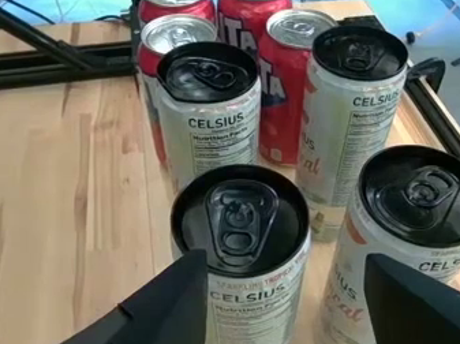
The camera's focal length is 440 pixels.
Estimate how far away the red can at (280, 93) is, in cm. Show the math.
Physical size ≈ 12.0 cm
Endpoints: (263, 154), (305, 10)
Size in pixels = √((305 - 263)² + (154 - 10)²) = 150 px
Distance = focal length × physical size / size in pixels = 440 × 12.0 / 150 = 35.2 cm
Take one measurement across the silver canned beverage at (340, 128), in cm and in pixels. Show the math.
Physical size ≈ 15.5 cm
Endpoints: (312, 236), (368, 27)
Size in pixels = √((368 - 312)² + (236 - 27)²) = 216 px
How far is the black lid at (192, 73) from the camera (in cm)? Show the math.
Physical size ≈ 5.3 cm
Endpoints: (157, 73), (257, 73)
Size in pixels = 257 - 157 = 100 px
Distance = focal length × physical size / size in pixels = 440 × 5.3 / 100 = 23.3 cm
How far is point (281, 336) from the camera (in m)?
0.211
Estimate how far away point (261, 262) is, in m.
0.164
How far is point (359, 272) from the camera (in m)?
0.198
